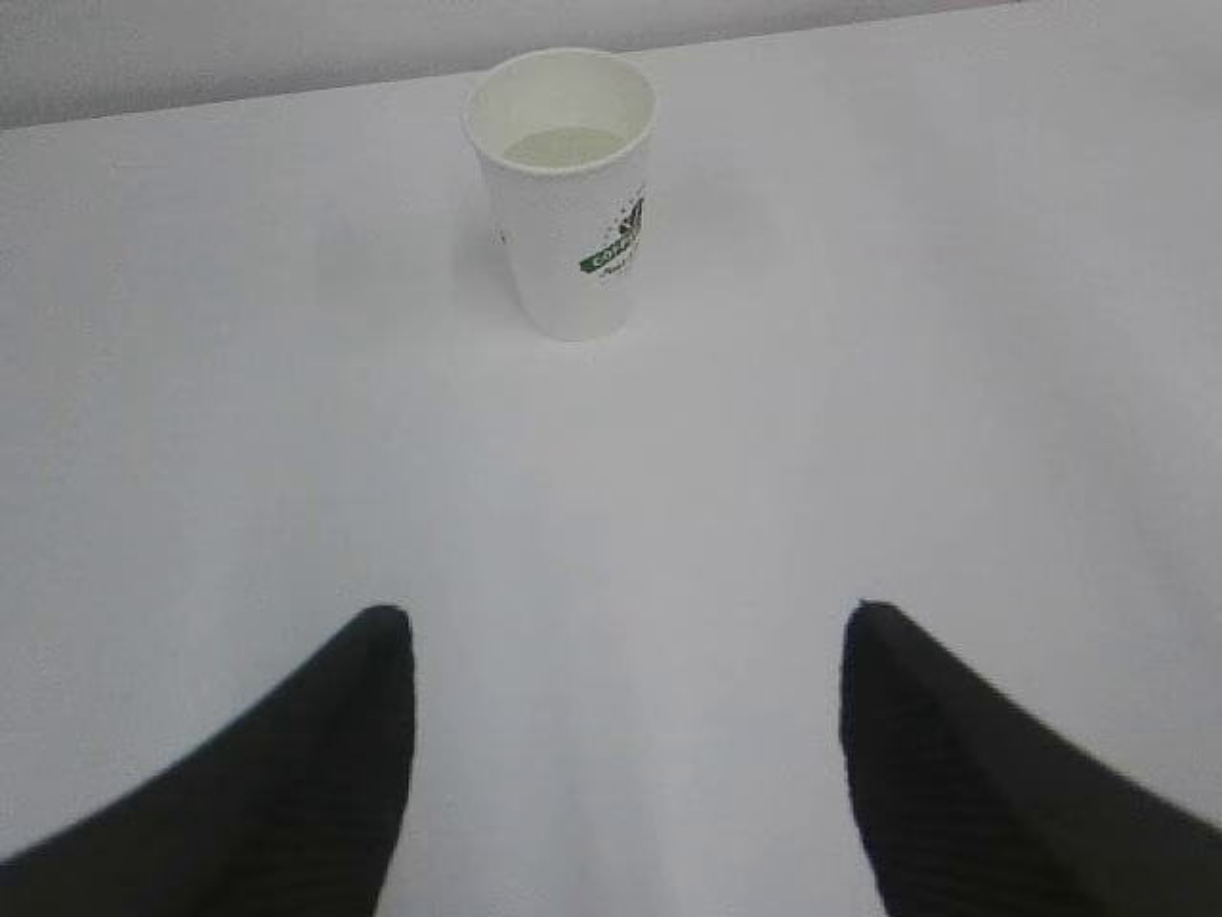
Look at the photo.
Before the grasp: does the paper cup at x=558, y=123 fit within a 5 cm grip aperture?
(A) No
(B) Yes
(A) No
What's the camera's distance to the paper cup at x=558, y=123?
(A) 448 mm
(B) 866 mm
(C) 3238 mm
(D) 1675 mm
(A) 448 mm
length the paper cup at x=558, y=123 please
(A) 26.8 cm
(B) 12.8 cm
(B) 12.8 cm
